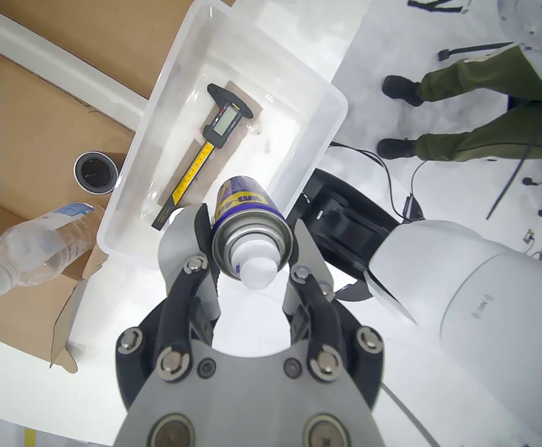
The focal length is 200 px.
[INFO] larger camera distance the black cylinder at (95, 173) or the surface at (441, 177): the surface at (441, 177)
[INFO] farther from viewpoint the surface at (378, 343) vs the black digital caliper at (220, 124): the black digital caliper at (220, 124)
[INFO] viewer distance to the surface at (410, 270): 391 millimetres
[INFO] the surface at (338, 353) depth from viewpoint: 62 millimetres
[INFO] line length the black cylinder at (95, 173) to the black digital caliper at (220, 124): 173 millimetres
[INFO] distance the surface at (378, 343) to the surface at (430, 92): 1323 millimetres
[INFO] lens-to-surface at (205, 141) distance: 306 millimetres
